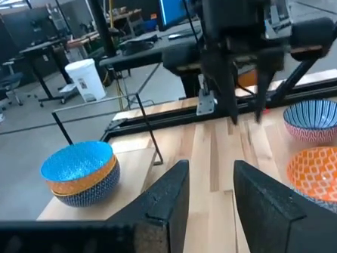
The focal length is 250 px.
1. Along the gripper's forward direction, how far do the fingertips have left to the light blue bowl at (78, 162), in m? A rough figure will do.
Approximately 0.29 meters
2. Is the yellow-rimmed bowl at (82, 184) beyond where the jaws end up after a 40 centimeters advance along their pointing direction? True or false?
False
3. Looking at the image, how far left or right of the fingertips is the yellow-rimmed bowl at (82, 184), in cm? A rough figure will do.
Left: 18 centimeters
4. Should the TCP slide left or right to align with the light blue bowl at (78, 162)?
Left
